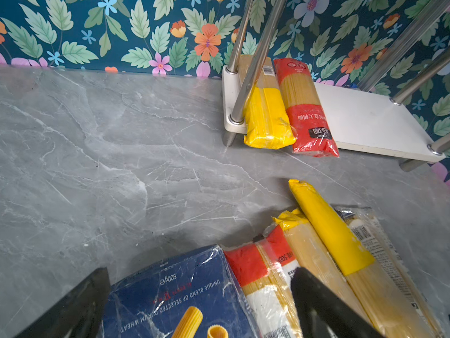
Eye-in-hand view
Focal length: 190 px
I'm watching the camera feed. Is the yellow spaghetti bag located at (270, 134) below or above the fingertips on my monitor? Above
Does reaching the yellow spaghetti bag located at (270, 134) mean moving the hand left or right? Right
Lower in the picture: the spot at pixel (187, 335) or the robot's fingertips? The spot at pixel (187, 335)
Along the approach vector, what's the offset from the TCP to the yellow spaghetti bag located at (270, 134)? 24.4 cm
